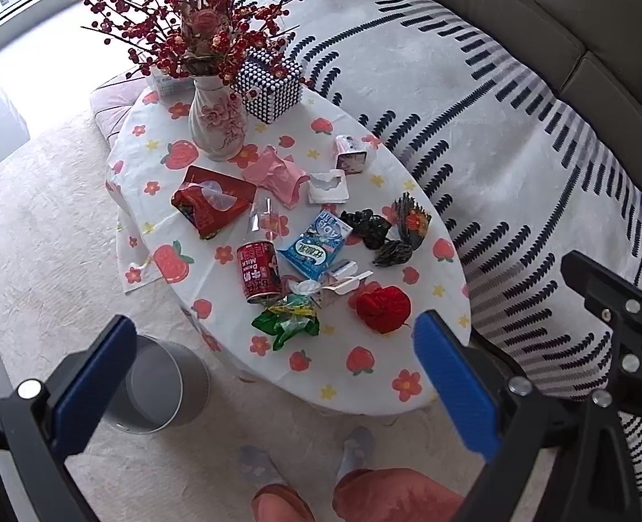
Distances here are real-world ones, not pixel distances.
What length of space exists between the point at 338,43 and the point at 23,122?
1535 mm

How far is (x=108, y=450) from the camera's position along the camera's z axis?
743 mm

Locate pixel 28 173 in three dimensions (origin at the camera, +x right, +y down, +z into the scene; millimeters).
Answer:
(-1197, -330, 974)

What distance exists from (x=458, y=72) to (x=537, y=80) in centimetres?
41.8

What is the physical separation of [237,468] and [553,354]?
896 mm

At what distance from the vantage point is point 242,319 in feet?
1.836

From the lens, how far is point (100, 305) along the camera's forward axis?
884mm

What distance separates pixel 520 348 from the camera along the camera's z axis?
822 mm

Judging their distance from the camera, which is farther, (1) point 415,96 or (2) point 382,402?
(1) point 415,96

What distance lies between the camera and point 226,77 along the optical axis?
352 mm

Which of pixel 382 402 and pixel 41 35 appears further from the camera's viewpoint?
pixel 41 35

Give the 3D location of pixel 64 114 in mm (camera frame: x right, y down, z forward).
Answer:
(-1147, -637, 1092)

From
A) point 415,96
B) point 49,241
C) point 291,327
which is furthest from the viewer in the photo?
point 49,241

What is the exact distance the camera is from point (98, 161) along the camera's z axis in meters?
1.039

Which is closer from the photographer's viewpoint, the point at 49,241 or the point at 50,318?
the point at 50,318

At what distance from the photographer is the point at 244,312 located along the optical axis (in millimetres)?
565

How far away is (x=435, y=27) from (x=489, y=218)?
2.312 feet

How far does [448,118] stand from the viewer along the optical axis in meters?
0.754

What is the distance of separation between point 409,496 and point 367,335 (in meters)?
0.303

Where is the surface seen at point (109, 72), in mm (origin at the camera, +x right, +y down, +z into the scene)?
(-1024, -916, 1234)

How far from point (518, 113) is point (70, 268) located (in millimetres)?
1506

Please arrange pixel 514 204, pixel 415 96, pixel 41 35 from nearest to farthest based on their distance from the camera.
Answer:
1. pixel 514 204
2. pixel 415 96
3. pixel 41 35

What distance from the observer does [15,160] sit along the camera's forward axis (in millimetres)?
981
